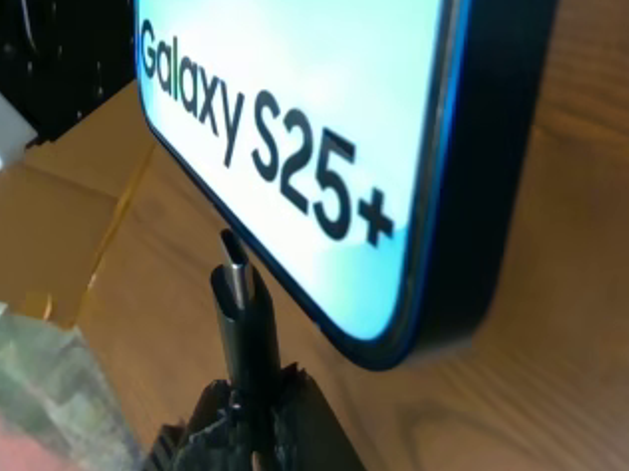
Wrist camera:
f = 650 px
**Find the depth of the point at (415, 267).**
4.7 centimeters.

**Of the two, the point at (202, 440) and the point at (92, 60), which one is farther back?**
The point at (92, 60).

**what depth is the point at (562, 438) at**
39.1 centimeters.

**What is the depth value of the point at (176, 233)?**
79.6 centimeters.

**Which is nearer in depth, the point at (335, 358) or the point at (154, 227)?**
The point at (335, 358).

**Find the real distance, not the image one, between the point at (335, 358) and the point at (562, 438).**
19.2 centimeters.

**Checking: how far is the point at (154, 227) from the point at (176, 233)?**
6.8 centimeters.

